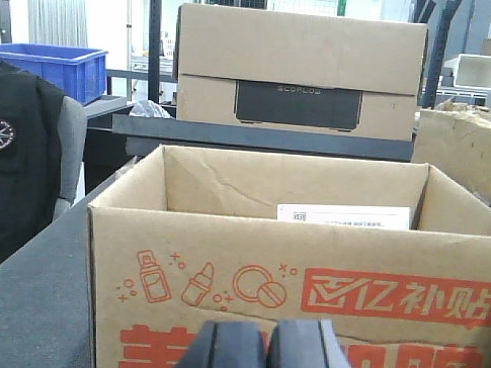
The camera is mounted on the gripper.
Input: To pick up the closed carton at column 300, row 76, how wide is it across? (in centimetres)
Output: 20.1 cm
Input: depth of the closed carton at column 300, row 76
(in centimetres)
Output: 88.0 cm
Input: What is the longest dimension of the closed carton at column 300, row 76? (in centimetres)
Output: 45.0 cm
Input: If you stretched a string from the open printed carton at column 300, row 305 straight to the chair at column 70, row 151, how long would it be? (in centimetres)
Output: 105.8 cm
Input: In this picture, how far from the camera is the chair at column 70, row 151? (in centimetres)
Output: 117.2 cm
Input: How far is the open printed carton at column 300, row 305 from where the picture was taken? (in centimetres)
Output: 23.8 cm
